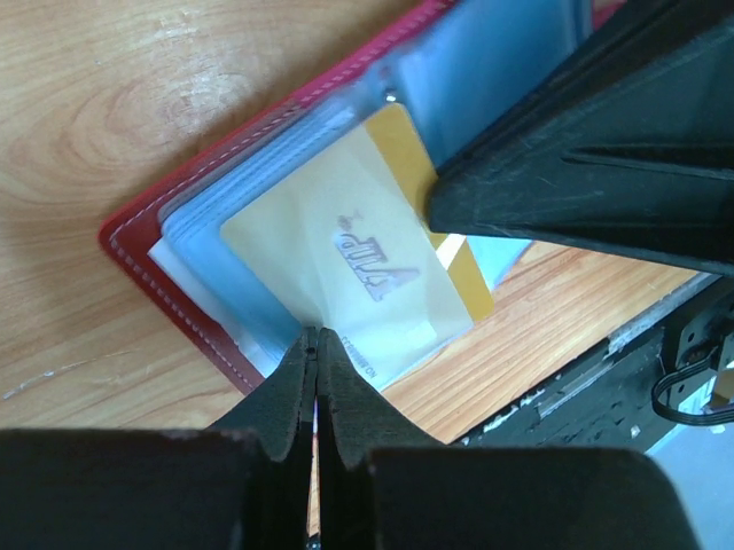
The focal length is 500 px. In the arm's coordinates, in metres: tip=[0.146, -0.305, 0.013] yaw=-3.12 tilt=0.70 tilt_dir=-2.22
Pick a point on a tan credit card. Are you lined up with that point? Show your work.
Tan credit card: pixel (333, 241)
Going straight down, the gripper lands at: (300, 325)
Offset right in the image ≈ 0.003 m
Offset up in the image ≈ 0.031 m
Image right, in the arm's axes = (cos(yaw), sin(yaw)) = (cos(-3.12), sin(-3.12)) = (-1.000, -0.022)
Image up, in the arm's axes = (-sin(yaw), cos(yaw)) = (0.022, -1.000)
Move = offset right * image right + offset up * image up = 0.003 * (-1.000, -0.022) + 0.031 * (0.022, -1.000) = (-0.002, -0.031) m
New position = tip + move = (0.146, -0.305) + (-0.002, -0.031) = (0.144, -0.336) m
Length of the move = sqrt((-0.002)^2 + (-0.031)^2) = 0.031 m
Lined up (within 0.02 m)? 0.031 >= 0.02, so no
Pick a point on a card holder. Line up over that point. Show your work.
Card holder: pixel (458, 60)
Going straight down, the gripper lands at: (300, 325)
Offset right in the image ≈ 0.041 m
Offset up in the image ≈ 0.078 m
Image right, in the arm's axes = (cos(yaw), sin(yaw)) = (cos(-3.12), sin(-3.12)) = (-1.000, -0.022)
Image up, in the arm's axes = (-sin(yaw), cos(yaw)) = (0.022, -1.000)
Move = offset right * image right + offset up * image up = 0.041 * (-1.000, -0.022) + 0.078 * (0.022, -1.000) = (-0.039, -0.079) m
New position = tip + move = (0.146, -0.305) + (-0.039, -0.079) = (0.107, -0.384) m
Length of the move = sqrt((-0.039)^2 + (-0.079)^2) = 0.088 m
Lined up before the move (within 0.02 m)? 0.088 >= 0.02, so no
